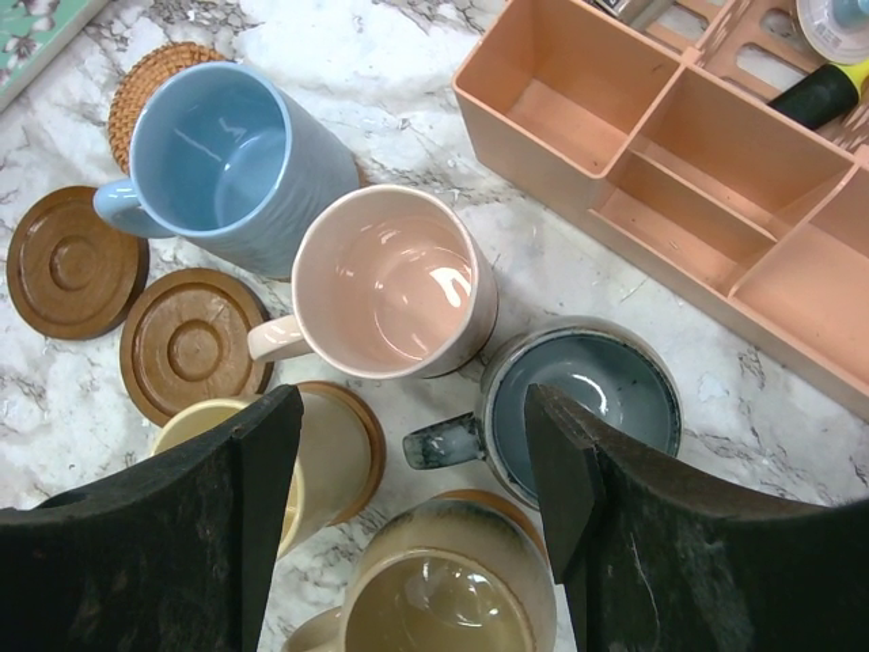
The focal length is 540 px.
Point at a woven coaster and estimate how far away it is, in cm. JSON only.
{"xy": [173, 57], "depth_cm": 37.3}
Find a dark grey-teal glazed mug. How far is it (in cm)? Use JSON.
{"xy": [592, 359], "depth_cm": 29.0}
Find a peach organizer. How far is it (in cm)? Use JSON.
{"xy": [557, 88], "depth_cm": 31.9}
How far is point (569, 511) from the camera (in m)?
0.104
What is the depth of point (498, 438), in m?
0.230
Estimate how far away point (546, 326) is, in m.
0.234
